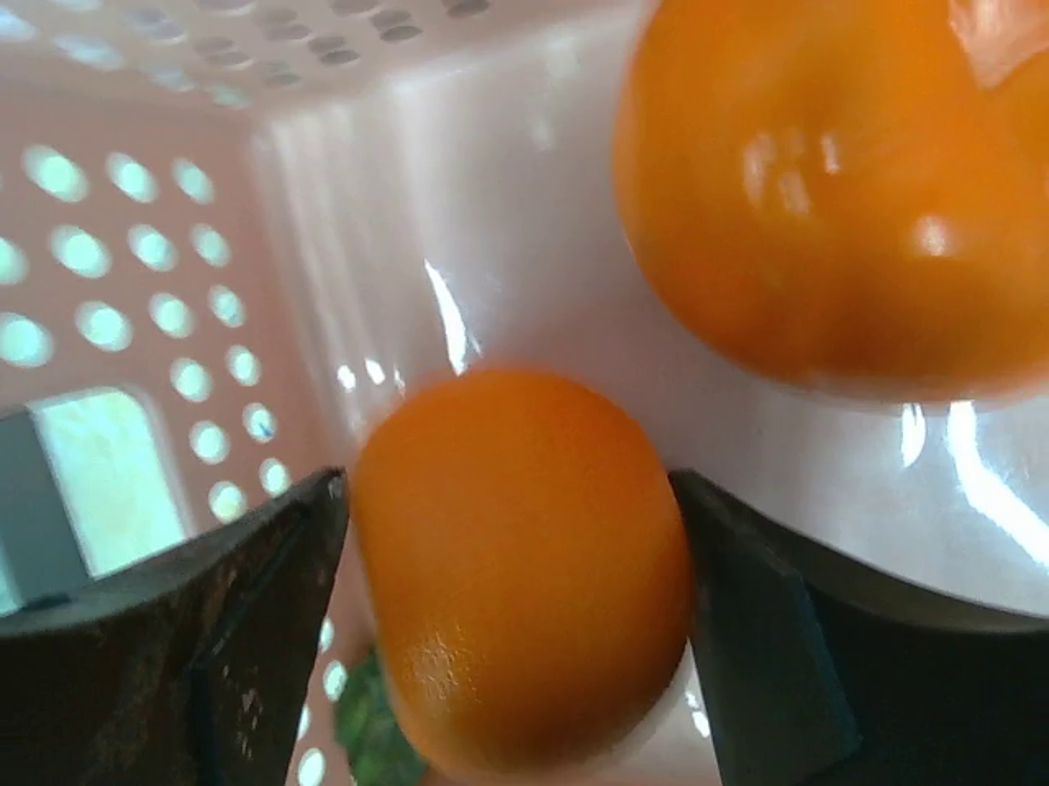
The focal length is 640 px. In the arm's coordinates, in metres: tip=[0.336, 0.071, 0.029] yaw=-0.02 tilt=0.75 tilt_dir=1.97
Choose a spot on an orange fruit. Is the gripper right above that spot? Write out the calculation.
Orange fruit: at (518, 519)
Going straight down, the gripper lands at: (508, 485)
Gap right in the picture: about 0.016 m
Gap up in the picture: about 0.007 m (as if seen from straight overhead; perspective puts the point's pixel below the landing spot)
Picture right, in the arm's axes = (cos(yaw), sin(yaw)) = (cos(-0.02), sin(-0.02)) = (1.000, -0.020)
Picture up, in the arm's axes = (-sin(yaw), cos(yaw)) = (0.020, 1.000)
Move = gap right * picture right + gap up * picture up = 0.016 * (1.000, -0.020) + 0.007 * (0.020, 1.000) = (0.016, 0.007) m
Goal = tip + move = (0.336, 0.071) + (0.016, 0.007) = (0.352, 0.078) m
Distance to move = sqrt(0.016^2 + 0.007^2) = 0.017 m
Lined up (within 0.02 m)? 0.017 < 0.02, so yes
